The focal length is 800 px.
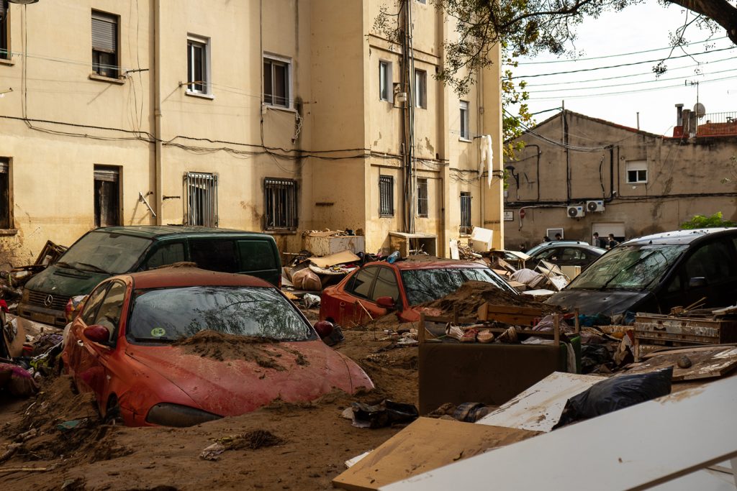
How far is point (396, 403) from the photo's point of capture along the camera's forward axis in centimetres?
595

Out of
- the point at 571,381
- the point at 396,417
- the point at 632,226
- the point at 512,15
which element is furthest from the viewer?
the point at 632,226

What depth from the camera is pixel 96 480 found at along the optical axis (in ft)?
14.9

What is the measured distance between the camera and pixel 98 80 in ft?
60.0

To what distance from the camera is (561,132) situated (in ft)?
160

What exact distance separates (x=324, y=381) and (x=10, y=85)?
1299cm

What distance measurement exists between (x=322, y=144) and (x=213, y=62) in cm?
455

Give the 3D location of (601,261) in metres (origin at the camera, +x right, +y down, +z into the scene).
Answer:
(3.56, 0.24, 12.28)

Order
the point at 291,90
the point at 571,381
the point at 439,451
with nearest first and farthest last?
the point at 439,451 < the point at 571,381 < the point at 291,90

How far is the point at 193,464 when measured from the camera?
4.82 m

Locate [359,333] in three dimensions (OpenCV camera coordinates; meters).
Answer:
(-0.12, 1.20, 11.00)

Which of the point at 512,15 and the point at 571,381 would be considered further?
the point at 512,15

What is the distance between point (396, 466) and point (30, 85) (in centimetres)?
1543

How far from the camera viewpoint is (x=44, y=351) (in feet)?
35.6

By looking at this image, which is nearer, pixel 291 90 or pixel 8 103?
pixel 8 103

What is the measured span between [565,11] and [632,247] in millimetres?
3796

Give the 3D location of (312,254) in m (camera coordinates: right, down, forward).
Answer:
(-1.59, 0.25, 22.81)

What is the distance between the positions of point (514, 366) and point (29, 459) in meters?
3.63

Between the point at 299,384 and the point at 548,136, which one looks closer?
the point at 299,384

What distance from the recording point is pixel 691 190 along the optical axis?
45.2 metres

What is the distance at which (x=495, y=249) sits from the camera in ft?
96.5

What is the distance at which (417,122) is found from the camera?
86.1ft

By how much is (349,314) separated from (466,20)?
5.44 meters
